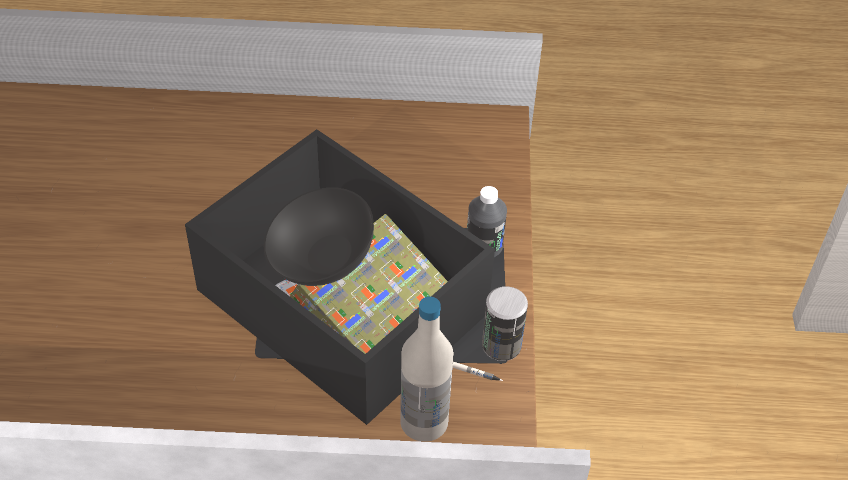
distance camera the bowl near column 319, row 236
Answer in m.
1.99
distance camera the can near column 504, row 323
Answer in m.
1.91
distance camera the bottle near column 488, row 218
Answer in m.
2.06
